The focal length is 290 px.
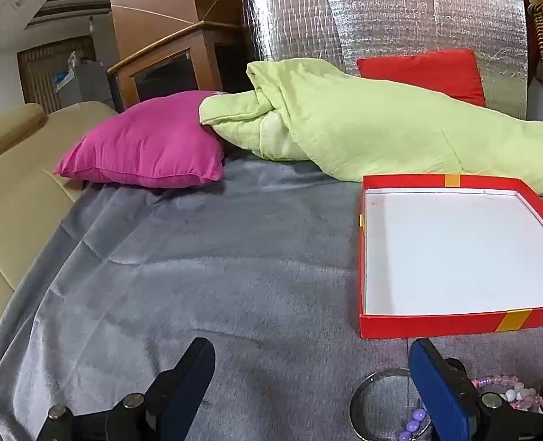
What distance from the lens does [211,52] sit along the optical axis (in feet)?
2.78

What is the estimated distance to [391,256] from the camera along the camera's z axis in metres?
0.29

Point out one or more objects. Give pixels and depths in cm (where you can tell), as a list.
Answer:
- pale green quilt (405,129): 41.4 cm
- magenta pillow (145,148): 55.2 cm
- pink bead bracelet (519,389)
- shallow red box (481,321): 17.5 cm
- silver bangle (374,406)

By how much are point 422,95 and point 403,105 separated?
52 millimetres

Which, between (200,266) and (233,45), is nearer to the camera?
(200,266)

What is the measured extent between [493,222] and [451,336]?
0.20m

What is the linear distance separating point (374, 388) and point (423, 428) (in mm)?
50

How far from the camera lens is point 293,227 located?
39.5cm

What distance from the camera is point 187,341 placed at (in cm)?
26.0

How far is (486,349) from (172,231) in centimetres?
47.7

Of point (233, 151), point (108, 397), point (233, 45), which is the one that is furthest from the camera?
point (233, 45)

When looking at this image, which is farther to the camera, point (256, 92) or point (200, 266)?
point (256, 92)

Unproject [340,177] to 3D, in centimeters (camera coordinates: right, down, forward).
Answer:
(11.5, -7.6, 48.5)

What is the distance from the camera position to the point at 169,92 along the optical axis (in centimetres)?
96.1

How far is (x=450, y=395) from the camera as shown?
6.0cm

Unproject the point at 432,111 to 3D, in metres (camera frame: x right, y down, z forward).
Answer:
(0.253, -0.188, 0.399)

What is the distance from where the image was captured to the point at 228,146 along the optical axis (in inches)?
24.05

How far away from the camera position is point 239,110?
0.52m
